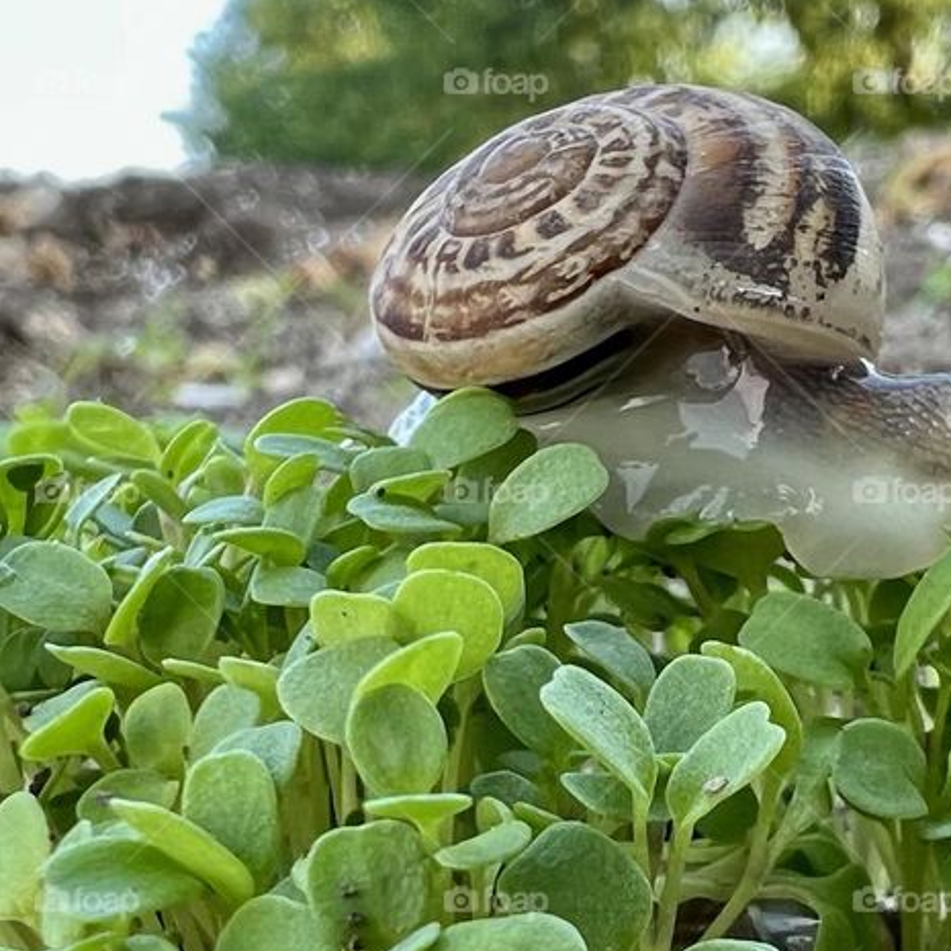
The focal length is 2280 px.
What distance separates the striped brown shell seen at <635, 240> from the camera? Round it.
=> Around 5 inches.
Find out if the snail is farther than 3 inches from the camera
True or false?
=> True
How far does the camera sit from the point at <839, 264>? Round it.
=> 5 inches, roughly.
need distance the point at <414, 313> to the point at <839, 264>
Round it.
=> About 1 inch apart.
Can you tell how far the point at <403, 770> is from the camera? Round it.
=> About 3 inches from the camera.
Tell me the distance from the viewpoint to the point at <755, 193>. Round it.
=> Looks like 5 inches.
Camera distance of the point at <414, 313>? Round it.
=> I'd say 5 inches.
